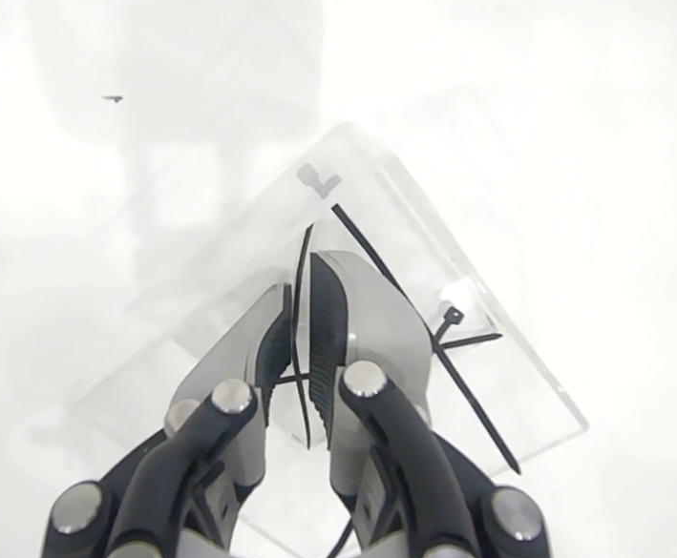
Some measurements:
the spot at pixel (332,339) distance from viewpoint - 4 inches.
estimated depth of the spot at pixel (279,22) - 4 inches.
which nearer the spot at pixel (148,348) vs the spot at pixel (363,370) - The spot at pixel (363,370).
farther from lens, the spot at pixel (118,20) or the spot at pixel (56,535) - The spot at pixel (118,20).
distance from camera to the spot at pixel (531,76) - 5 inches.
